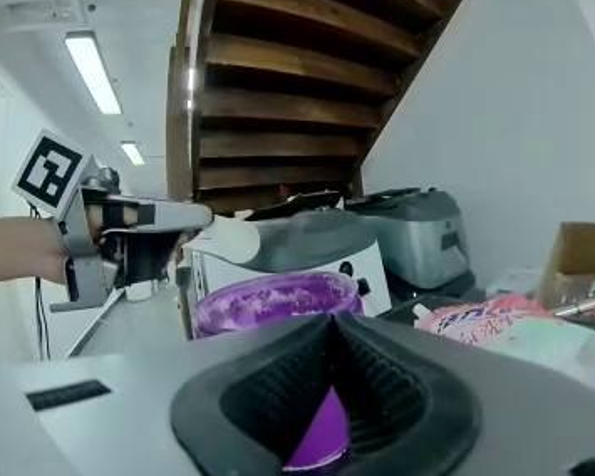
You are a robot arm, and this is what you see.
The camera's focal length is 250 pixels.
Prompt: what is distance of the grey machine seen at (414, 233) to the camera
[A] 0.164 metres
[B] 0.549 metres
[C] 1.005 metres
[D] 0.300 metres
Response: C

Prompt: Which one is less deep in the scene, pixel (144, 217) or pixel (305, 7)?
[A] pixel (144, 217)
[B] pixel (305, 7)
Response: A

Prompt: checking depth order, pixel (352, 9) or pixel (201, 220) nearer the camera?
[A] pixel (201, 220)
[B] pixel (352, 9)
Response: A

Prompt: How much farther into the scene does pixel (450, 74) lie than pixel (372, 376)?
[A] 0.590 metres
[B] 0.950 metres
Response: B

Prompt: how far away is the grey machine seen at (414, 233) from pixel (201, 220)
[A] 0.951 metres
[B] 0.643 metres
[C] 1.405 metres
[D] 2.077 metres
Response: A

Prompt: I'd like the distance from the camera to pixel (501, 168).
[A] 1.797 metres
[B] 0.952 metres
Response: B

